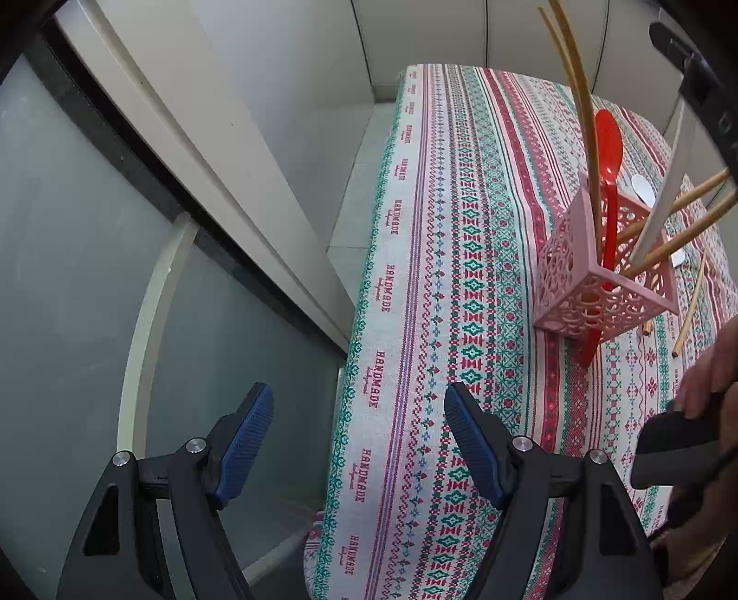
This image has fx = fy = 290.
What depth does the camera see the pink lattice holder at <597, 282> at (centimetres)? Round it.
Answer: 11
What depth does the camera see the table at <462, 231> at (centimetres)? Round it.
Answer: 24
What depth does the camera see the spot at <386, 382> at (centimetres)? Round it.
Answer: 20
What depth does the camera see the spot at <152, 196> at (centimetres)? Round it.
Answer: 11
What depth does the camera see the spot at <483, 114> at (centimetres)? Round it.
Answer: 31
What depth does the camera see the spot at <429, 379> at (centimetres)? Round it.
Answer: 19
